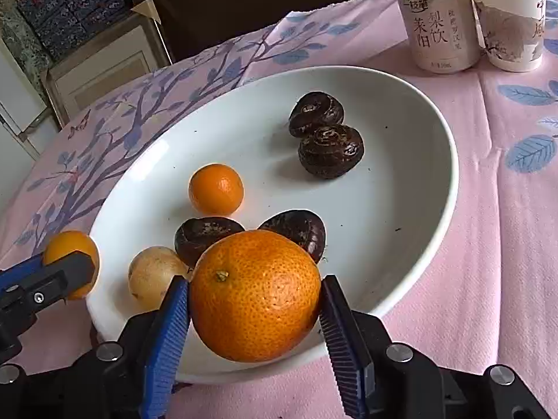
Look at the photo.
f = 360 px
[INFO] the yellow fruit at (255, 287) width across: 4.0 cm
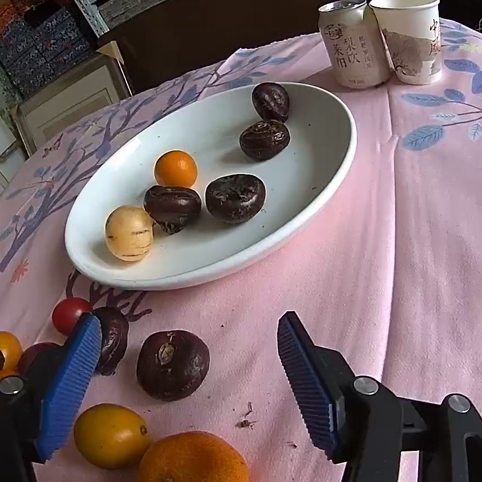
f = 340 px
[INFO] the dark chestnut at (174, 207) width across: 4.1 cm
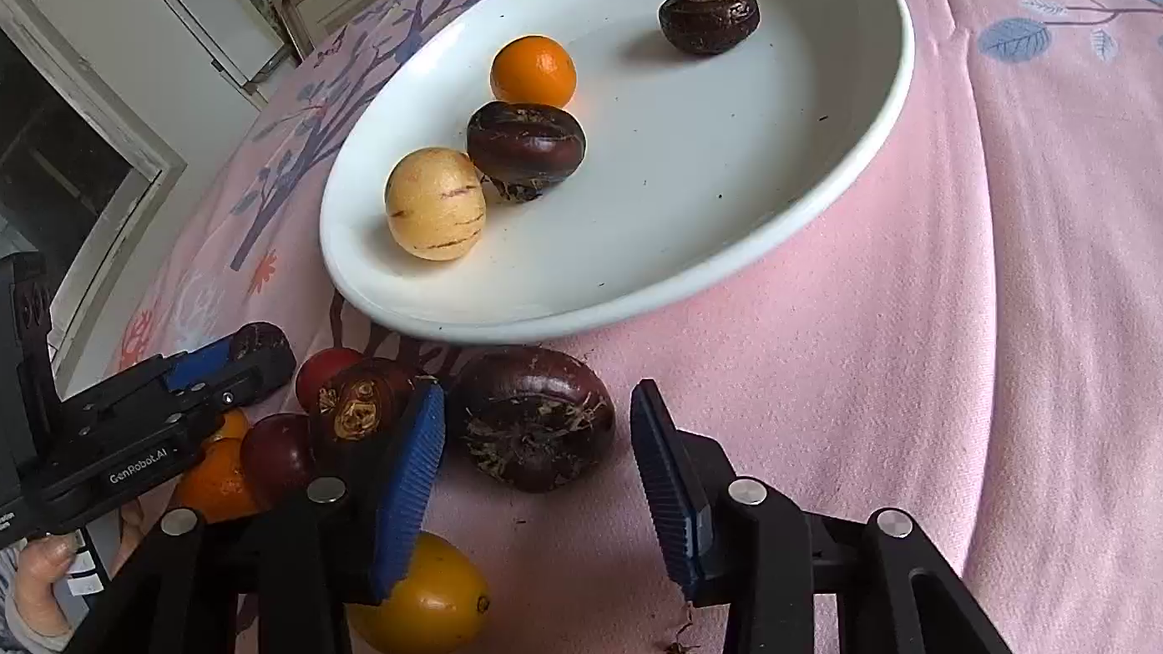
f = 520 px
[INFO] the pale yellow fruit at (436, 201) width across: 3.5 cm
